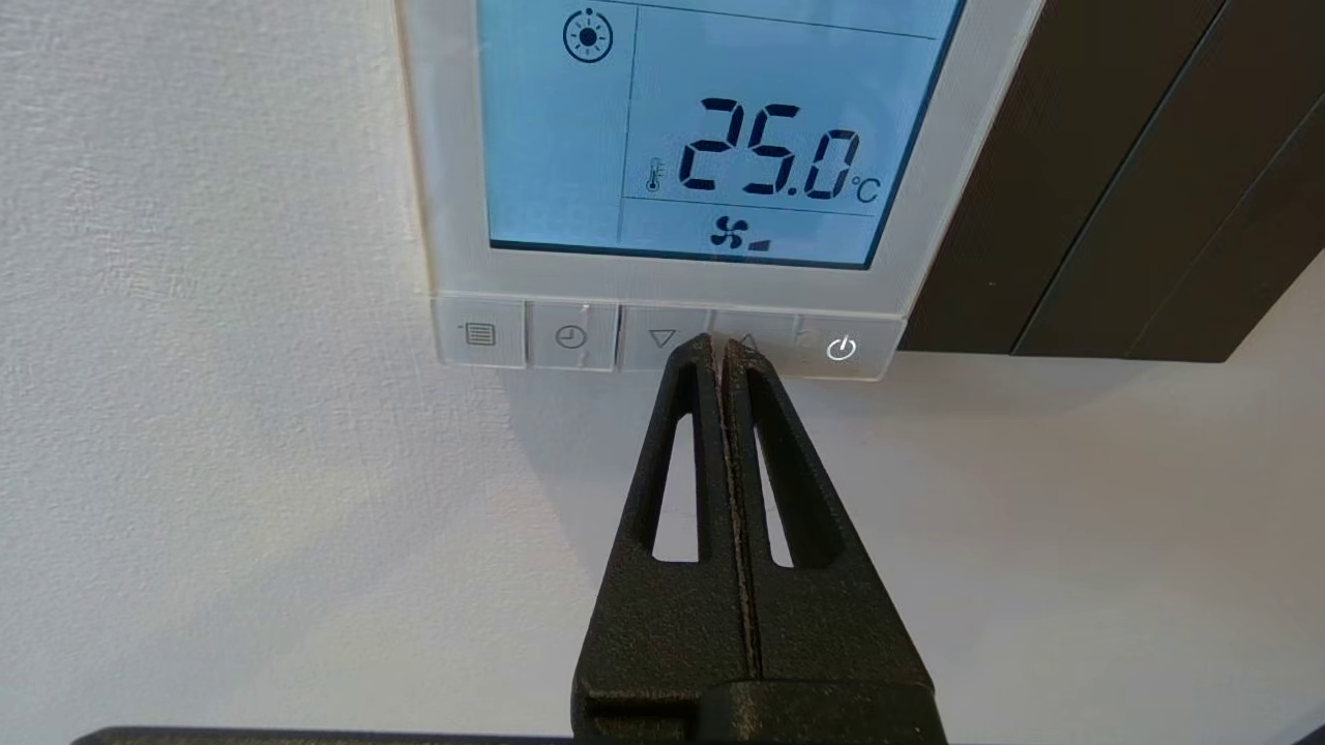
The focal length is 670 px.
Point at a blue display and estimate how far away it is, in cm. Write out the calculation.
Position in the image: (701, 122)
Edges: (484, 134), (914, 134)
Span in the image = 914 - 484 = 430 px
Actual span ≈ 6.2 cm
Distance from the camera = focal length * actual span / span in the image = 670 * 6.2 / 430 = 9.7 cm
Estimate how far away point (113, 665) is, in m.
0.19
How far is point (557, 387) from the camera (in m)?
0.15
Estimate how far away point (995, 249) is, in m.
0.12
